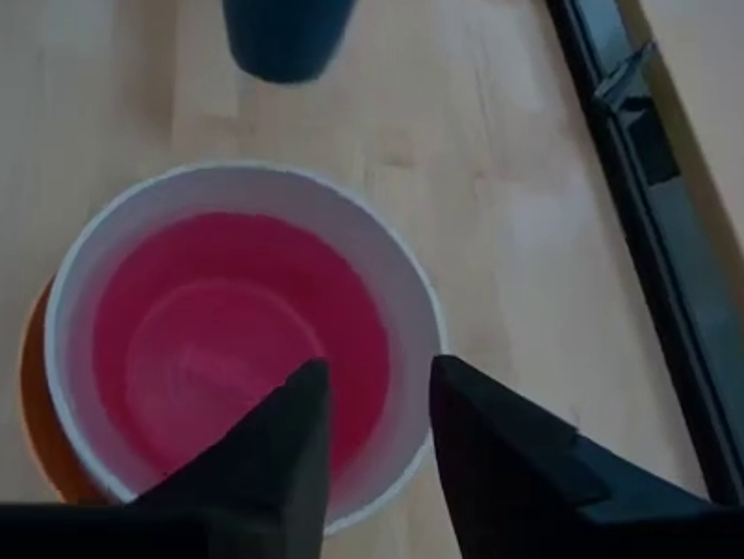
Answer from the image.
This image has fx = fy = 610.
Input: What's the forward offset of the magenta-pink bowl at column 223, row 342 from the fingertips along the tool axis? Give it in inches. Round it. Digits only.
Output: 6
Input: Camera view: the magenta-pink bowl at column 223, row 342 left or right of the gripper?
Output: left
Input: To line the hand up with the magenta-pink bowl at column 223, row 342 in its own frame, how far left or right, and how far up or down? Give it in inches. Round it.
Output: 2 left / 3 down
